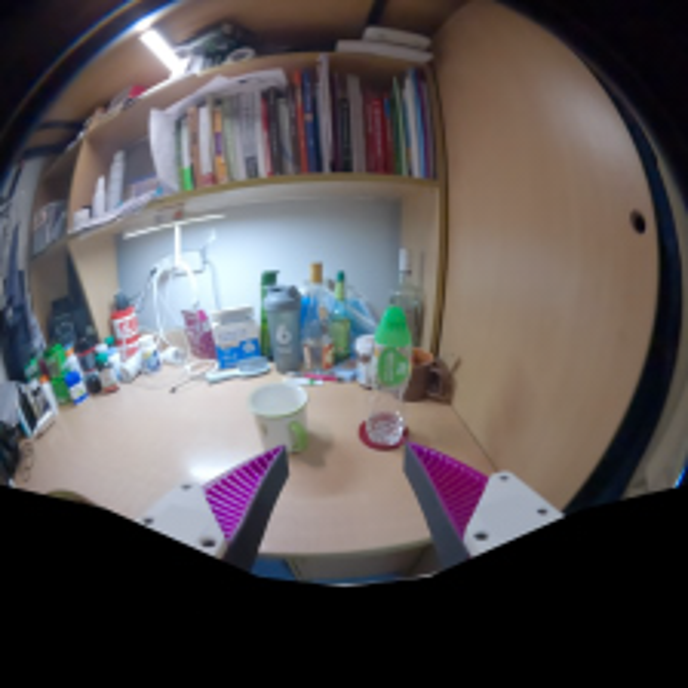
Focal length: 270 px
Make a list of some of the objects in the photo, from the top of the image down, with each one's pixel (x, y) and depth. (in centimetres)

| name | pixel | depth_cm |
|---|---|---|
| book | [290, 167] | 46.1 |
| clear plastic bottle | [406, 296] | 62.5 |
| gray shaker bottle | [281, 302] | 60.4 |
| red and white canister | [124, 320] | 63.1 |
| green glass bottle | [339, 324] | 68.4 |
| white jar | [363, 345] | 59.3 |
| clear plastic bottle | [391, 370] | 36.9 |
| white mug | [262, 419] | 38.2 |

